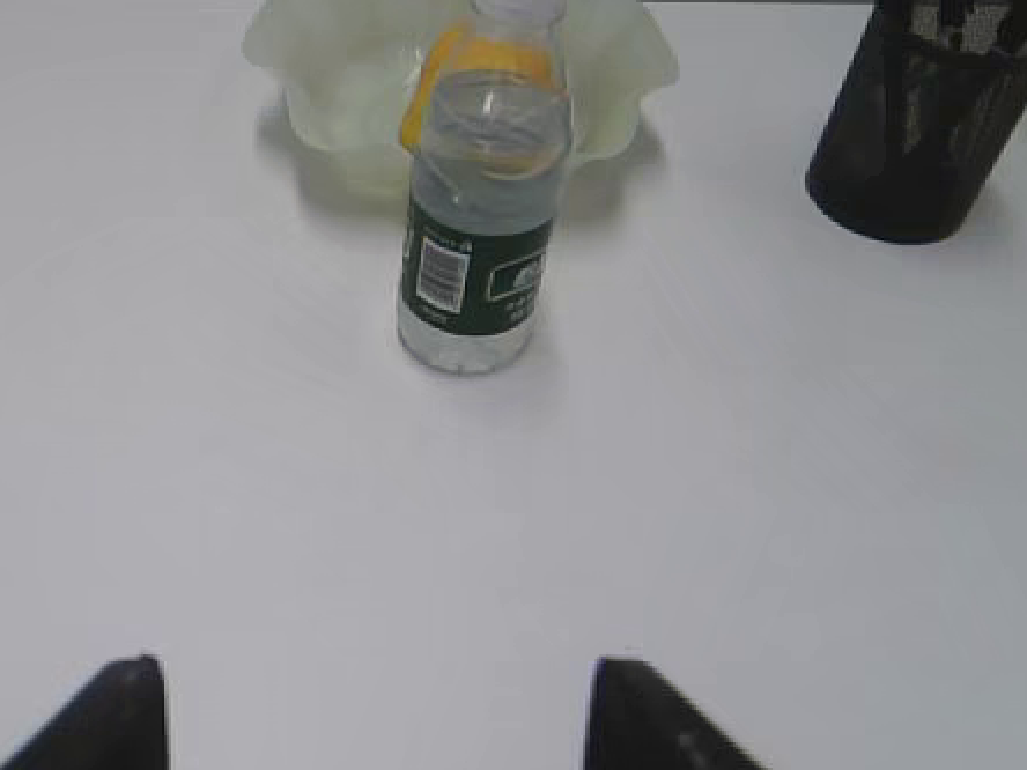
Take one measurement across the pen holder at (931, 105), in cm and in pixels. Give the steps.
Real size ~ 7.6 cm
Edge pixels: (854, 62), (1003, 146)
Size in pixels = sqrt((1003 - 854)**2 + (146 - 62)**2) = 171 px
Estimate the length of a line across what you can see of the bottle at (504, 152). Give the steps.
Real size ~ 5.7 cm
Edge pixels: (412, 150), (567, 154)
Size in pixels = sqrt((567 - 412)**2 + (154 - 150)**2) = 155 px
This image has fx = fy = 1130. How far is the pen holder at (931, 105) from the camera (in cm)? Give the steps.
Depth = focal length * real size / size in pixels = 1130 * 7.6 / 171 = 50.2 cm
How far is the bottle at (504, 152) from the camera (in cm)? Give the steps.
Depth = focal length * real size / size in pixels = 1130 * 5.7 / 155 = 41.6 cm
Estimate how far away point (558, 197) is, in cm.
43.4
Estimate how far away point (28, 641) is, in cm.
38.9
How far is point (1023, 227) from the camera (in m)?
0.567
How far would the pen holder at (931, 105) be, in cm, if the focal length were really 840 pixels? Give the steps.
Depth = focal length * real size / size in pixels = 840 * 7.6 / 171 = 37.3 cm
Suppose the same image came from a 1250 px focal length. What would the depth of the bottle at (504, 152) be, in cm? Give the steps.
Depth = focal length * real size / size in pixels = 1250 * 5.7 / 155 = 46.0 cm
